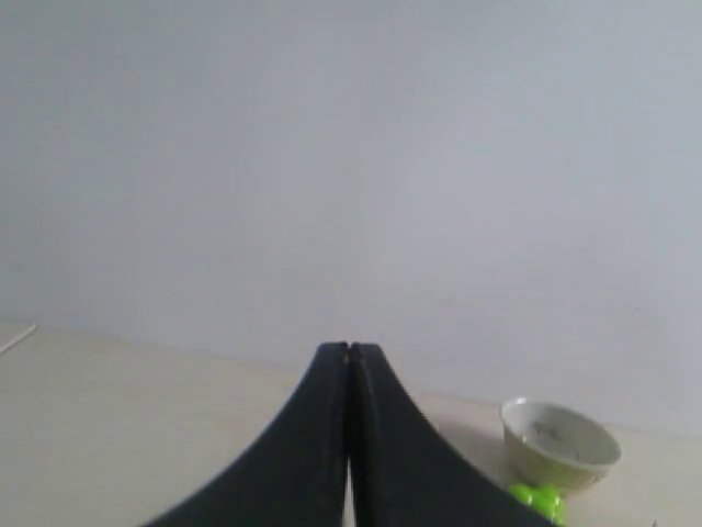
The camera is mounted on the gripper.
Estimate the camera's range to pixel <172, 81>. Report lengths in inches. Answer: 25.1 inches.
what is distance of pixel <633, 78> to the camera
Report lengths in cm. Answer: 62.3 centimeters.
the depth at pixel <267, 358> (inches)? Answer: 28.3 inches.
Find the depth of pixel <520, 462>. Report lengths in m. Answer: 0.560 meters.
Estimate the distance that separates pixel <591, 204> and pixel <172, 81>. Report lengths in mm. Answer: 523 millimeters.
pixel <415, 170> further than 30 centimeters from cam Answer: Yes.
